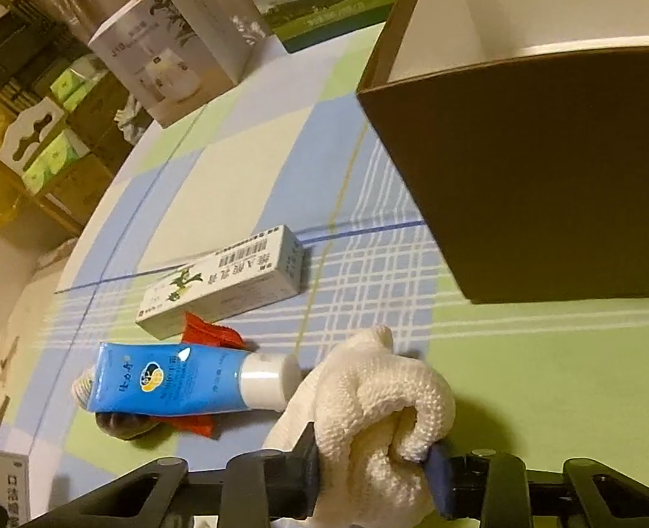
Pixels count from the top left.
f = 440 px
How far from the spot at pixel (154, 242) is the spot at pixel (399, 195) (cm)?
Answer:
25.3 centimetres
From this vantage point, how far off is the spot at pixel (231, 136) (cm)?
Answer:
46.7 centimetres
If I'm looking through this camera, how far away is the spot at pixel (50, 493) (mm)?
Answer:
285 millimetres
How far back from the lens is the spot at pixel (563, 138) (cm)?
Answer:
11.5 centimetres
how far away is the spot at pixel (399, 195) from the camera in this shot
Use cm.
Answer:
27.7 centimetres
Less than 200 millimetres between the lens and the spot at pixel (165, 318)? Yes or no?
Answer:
no
